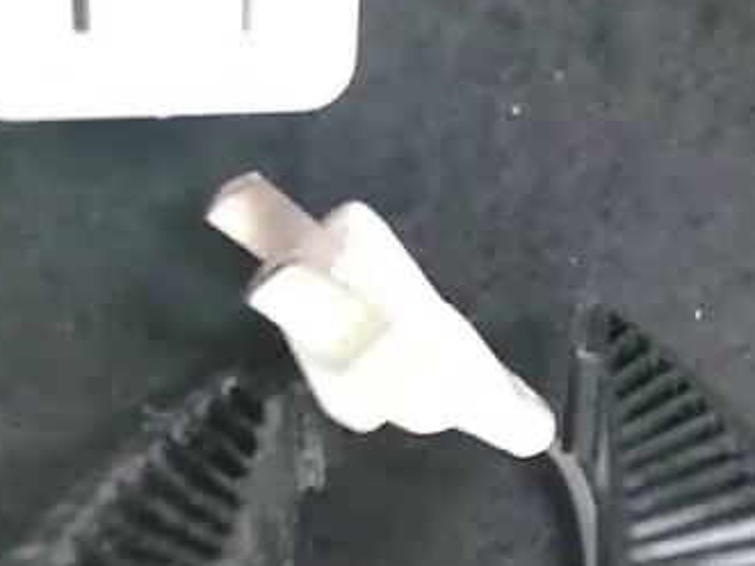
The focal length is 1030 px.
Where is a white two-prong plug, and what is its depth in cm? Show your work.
Location: (386, 354)
Edge pixels: (311, 383), (427, 280)
Span in the image = sqrt((427 - 311)^2 + (383 - 280)^2) = 155 px
Physical span: about 1.6 cm
Depth = focal length * physical span / span in the image = 1030 * 1.6 / 155 = 10.6 cm
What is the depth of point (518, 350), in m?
0.13
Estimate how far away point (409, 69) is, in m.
0.11
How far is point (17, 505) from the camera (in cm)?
10.9
